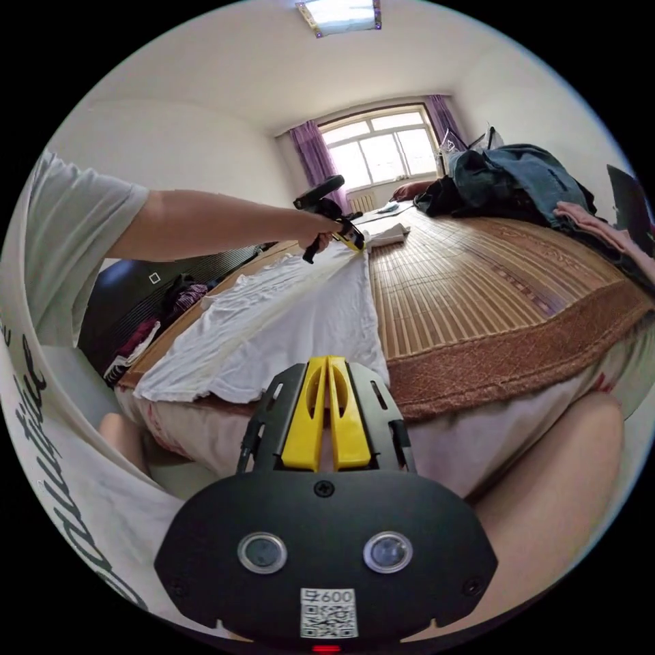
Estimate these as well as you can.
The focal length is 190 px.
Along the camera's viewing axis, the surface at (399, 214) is 105 centimetres out.
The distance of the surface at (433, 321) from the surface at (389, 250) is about 40 centimetres.
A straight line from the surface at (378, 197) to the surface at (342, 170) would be 110 centimetres long.
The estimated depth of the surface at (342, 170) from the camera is 361 centimetres.
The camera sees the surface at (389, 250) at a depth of 56 centimetres.
